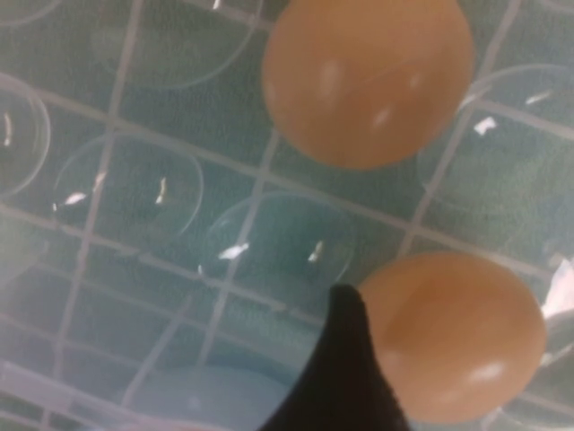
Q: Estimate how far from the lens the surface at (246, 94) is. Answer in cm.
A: About 15.8 cm
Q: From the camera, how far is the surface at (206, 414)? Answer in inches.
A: About 7.6 in
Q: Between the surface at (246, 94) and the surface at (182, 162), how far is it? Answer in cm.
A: About 2.9 cm
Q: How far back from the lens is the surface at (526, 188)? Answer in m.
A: About 0.154 m
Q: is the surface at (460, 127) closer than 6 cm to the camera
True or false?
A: False
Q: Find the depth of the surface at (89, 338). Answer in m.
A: About 0.191 m
